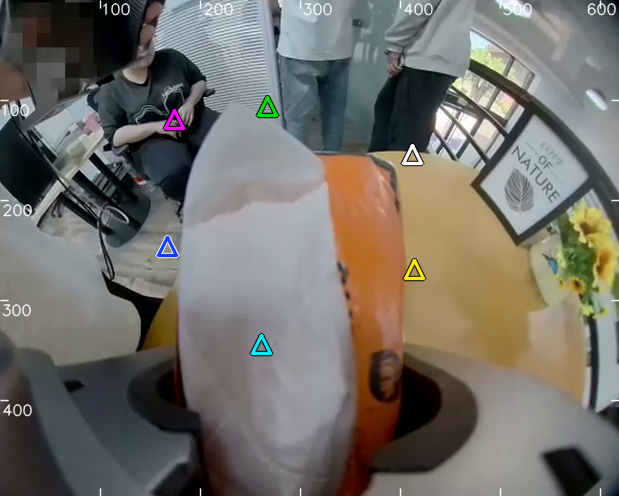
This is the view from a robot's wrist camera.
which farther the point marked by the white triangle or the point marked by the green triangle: point marked by the green triangle
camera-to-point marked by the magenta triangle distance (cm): 64.3
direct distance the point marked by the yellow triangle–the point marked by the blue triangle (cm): 138.4
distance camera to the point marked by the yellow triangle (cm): 21.4
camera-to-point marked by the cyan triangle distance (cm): 4.9
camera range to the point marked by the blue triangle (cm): 102.2
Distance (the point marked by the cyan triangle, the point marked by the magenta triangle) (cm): 111.8
